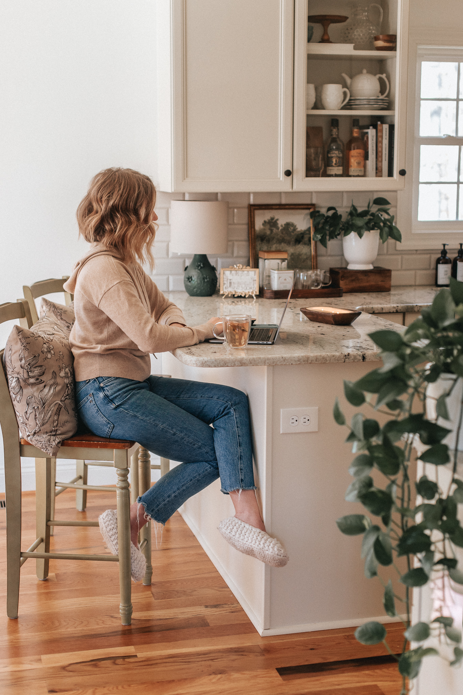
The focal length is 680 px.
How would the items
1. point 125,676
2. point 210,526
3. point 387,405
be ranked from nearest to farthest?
point 387,405, point 125,676, point 210,526

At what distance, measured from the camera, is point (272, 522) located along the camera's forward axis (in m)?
2.03

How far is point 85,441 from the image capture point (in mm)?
2074

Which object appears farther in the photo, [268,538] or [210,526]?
[210,526]

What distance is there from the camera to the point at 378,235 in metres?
3.24

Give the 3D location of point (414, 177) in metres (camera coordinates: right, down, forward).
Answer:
(0.94, -0.87, 3.45)

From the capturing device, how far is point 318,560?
2074 mm

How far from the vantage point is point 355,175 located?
3.06 metres

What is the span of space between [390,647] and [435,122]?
254 centimetres

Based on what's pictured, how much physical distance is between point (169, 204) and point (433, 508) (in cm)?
257

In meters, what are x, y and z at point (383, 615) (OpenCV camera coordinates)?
(0.48, 0.85, 2.15)

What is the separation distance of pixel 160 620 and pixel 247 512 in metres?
0.49

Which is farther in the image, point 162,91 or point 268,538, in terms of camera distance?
point 162,91

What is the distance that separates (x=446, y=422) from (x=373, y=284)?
229cm

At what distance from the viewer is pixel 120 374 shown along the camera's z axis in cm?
210

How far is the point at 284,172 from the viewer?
2930 millimetres

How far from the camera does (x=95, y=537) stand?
277 centimetres

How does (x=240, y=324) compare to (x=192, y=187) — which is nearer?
(x=240, y=324)

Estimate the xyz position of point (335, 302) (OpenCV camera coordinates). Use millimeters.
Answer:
(454, -197, 2949)

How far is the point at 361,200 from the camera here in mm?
3420

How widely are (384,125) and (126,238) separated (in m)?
1.54

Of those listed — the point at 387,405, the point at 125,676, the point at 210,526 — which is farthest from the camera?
the point at 210,526

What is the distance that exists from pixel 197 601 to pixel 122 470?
0.56 meters
